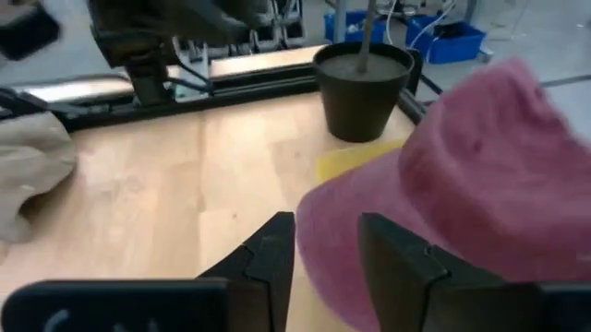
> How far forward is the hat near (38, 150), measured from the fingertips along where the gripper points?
240 millimeters more.
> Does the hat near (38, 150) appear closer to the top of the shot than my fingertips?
Yes.
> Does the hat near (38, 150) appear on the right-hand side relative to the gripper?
No.
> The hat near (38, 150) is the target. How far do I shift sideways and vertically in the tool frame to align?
Move the gripper 319 millimeters to the left and 48 millimeters down.
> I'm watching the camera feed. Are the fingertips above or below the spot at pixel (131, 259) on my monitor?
The fingertips appear above the spot at pixel (131, 259) in the photo.
